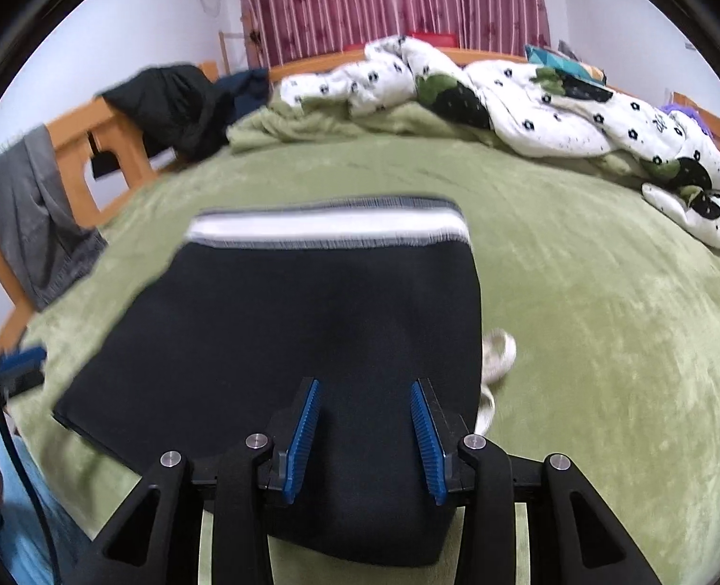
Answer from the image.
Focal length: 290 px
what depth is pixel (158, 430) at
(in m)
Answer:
Around 0.132 m.
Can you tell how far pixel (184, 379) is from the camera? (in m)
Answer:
Around 0.157 m.
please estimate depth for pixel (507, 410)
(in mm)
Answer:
Around 160 mm.
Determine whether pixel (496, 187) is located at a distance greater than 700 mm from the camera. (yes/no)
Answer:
No.
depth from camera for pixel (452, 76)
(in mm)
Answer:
Around 525 mm.
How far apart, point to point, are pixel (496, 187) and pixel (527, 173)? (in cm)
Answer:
Around 11.7 cm.
